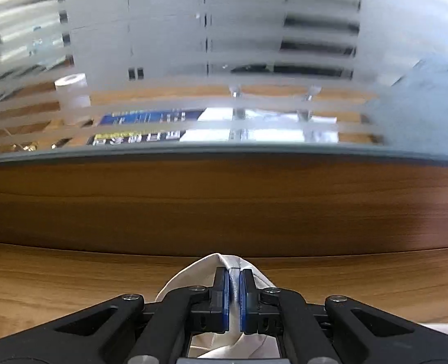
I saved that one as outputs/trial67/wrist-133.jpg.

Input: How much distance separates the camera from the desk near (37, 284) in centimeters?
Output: 32.4 cm.
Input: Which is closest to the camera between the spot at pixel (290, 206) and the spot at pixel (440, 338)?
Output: The spot at pixel (440, 338).
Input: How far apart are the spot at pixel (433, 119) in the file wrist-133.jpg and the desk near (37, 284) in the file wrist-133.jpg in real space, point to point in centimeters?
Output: 52.4 cm.
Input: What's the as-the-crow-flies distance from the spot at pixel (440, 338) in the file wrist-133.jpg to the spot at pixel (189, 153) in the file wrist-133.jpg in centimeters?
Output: 25.8 cm.
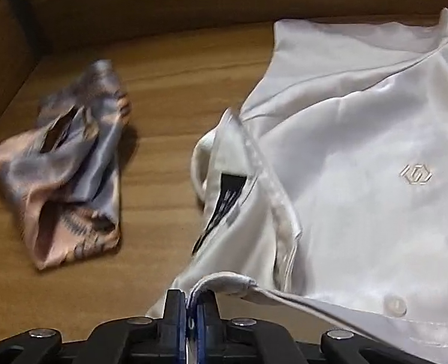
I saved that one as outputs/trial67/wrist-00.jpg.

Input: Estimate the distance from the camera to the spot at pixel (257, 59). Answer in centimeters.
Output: 42.3 cm.
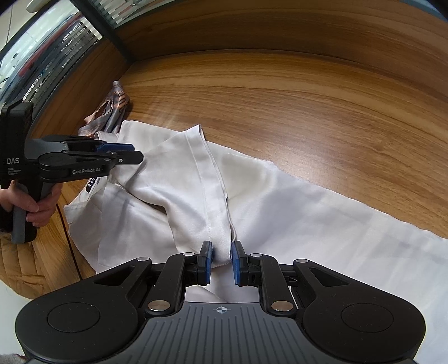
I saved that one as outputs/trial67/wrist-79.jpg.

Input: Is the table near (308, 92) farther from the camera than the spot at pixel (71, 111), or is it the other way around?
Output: The spot at pixel (71, 111).
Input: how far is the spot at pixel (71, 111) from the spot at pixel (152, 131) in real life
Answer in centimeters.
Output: 31.8 cm.
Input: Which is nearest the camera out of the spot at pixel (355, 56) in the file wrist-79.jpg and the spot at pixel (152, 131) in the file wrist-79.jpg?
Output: The spot at pixel (355, 56) in the file wrist-79.jpg.
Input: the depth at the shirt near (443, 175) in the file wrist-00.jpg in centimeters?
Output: 28.0 cm.
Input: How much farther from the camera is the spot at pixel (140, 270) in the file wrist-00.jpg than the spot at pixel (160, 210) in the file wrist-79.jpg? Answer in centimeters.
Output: 6.1 cm.
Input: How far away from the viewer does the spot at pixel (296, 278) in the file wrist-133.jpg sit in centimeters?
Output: 33.9 cm.
